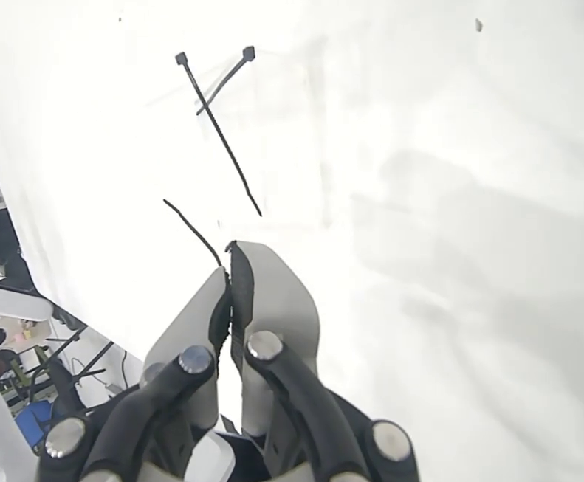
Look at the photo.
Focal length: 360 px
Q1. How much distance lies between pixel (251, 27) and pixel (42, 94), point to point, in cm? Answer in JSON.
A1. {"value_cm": 32.4}

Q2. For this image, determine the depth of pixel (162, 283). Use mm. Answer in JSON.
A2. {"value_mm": 320}

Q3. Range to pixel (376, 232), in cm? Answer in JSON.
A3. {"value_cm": 18.3}

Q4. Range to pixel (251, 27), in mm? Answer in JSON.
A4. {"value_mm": 192}

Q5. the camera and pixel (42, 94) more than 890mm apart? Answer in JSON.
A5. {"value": false}

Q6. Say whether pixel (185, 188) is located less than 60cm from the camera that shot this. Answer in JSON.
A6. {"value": true}

